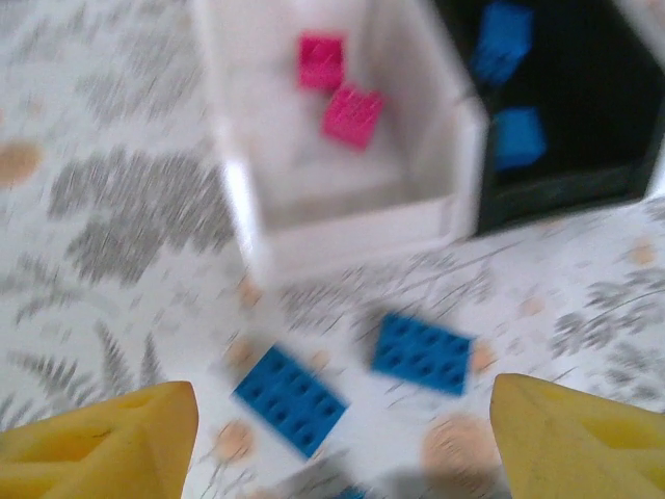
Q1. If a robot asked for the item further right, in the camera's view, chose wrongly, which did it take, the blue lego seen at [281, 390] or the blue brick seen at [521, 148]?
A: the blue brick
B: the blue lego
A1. B

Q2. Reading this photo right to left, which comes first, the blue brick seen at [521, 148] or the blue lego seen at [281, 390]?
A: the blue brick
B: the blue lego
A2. A

